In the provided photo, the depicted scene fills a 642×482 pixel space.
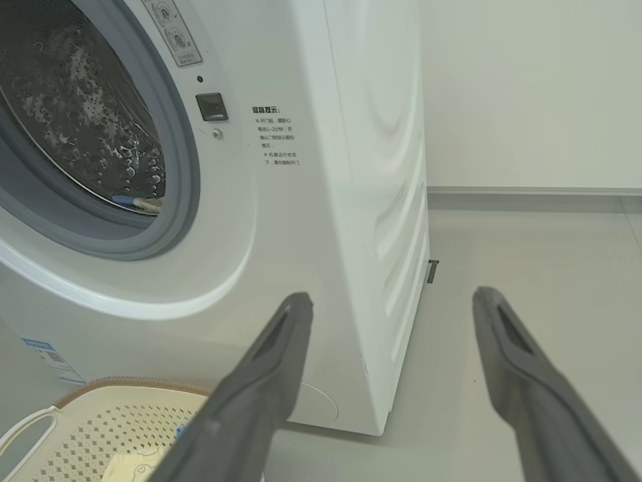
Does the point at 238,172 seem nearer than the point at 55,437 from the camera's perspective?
Yes

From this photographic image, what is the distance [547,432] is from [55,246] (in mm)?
623

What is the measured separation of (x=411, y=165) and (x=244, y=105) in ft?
1.157

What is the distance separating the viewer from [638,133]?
2.613 feet

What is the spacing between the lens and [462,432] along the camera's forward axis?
555 millimetres

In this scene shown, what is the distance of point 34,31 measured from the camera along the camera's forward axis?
0.591 meters

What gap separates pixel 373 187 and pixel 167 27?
22.6 centimetres

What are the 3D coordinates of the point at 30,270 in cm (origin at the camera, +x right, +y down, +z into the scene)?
(-37.5, 3.9, 59.8)

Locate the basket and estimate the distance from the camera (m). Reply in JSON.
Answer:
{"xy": [74, 441], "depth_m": 0.599}

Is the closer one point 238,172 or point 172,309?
point 238,172

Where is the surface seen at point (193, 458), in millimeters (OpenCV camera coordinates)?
(-20, 35, 68)

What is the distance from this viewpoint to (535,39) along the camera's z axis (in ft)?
2.535

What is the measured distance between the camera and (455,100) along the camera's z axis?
2.925 feet

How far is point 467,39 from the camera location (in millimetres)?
815

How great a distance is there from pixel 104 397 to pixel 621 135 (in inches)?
42.51

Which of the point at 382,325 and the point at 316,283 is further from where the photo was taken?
the point at 382,325

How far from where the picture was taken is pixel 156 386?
581 millimetres

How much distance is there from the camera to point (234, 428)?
0.244ft
